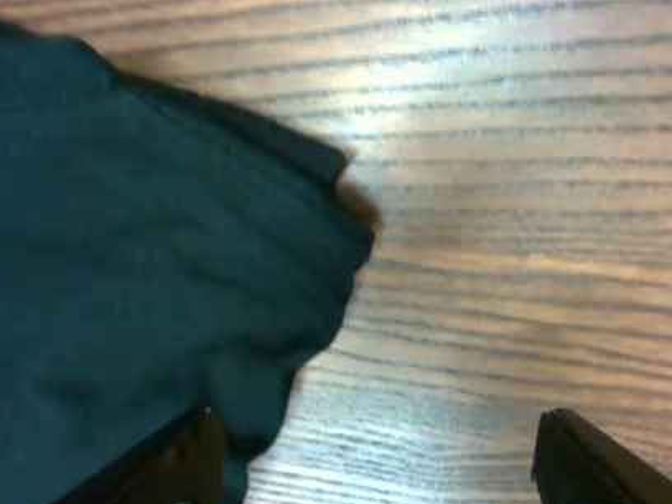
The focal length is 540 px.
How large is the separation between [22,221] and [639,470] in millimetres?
216

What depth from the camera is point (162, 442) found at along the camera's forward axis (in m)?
0.079

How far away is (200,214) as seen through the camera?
19.5 centimetres

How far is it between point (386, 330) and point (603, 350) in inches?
2.99

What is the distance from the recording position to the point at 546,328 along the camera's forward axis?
0.181 metres

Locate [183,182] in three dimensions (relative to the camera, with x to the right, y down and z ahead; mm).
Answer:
(-54, -25, 194)

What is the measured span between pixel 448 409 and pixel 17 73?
0.193 meters

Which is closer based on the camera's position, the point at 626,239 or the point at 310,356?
the point at 626,239

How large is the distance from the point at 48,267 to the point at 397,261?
0.438ft

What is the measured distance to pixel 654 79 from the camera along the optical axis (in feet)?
0.527

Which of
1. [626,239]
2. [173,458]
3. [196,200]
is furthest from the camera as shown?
[196,200]

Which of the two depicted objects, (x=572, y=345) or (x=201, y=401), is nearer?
(x=572, y=345)

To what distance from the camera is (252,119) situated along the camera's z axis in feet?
0.610

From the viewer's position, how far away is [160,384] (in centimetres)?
21.3

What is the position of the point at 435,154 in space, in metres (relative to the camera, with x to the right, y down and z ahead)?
(0.034, -0.033, 0.178)

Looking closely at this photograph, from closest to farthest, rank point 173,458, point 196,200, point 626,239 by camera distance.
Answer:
point 173,458, point 626,239, point 196,200

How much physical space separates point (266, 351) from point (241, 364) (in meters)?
0.011

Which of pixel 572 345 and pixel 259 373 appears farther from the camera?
pixel 259 373

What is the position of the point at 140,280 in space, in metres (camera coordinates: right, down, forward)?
(-0.072, 0.011, 0.205)

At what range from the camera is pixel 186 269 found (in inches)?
7.89

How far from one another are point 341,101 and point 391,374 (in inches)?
3.87

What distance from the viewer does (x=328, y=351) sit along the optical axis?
0.197 metres

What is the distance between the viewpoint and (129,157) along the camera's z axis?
0.195 metres
